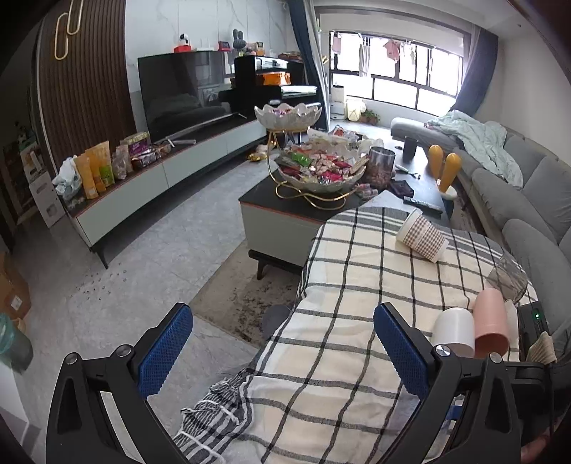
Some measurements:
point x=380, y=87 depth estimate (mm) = 3241
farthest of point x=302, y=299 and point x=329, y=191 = point x=329, y=191
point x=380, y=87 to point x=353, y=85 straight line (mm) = 563
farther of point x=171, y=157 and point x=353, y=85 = point x=353, y=85
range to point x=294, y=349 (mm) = 251
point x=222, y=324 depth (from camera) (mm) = 783
